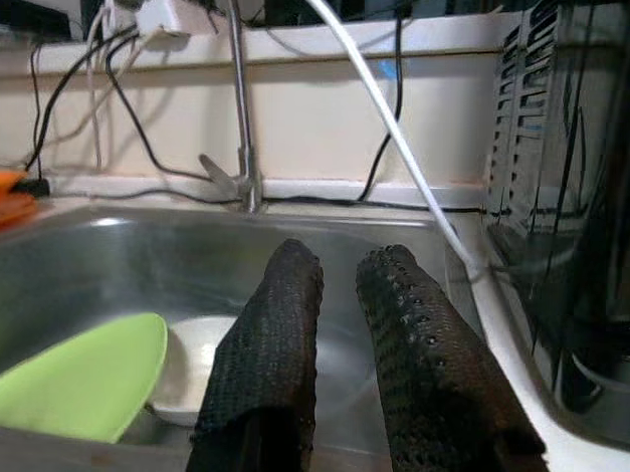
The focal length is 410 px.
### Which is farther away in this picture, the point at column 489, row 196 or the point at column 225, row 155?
the point at column 225, row 155

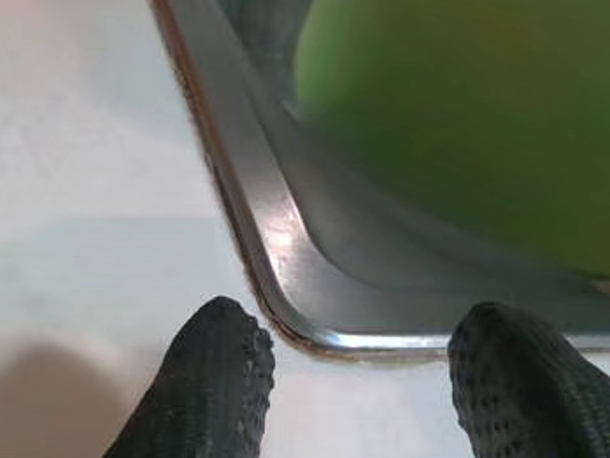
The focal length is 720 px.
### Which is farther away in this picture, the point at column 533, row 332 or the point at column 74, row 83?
the point at column 74, row 83

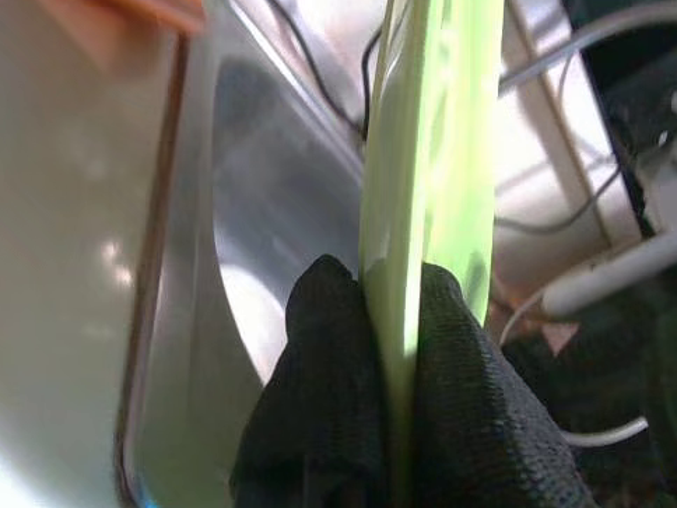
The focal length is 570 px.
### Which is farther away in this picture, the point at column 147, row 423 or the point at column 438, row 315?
the point at column 147, row 423

